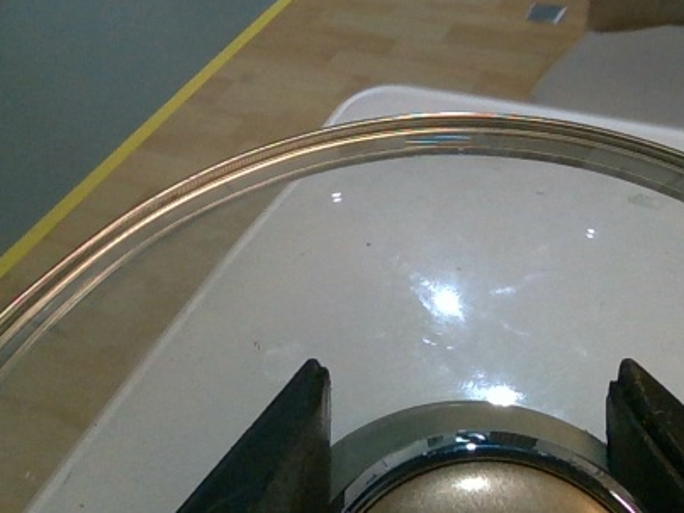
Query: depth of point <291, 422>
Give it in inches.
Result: 3.2 inches
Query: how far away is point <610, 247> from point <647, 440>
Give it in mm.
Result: 105 millimeters
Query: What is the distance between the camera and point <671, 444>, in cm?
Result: 7.5 centimeters
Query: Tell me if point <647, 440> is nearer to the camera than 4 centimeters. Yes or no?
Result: No
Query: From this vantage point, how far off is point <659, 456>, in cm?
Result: 7.5 centimeters
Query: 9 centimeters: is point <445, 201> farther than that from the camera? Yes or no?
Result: Yes
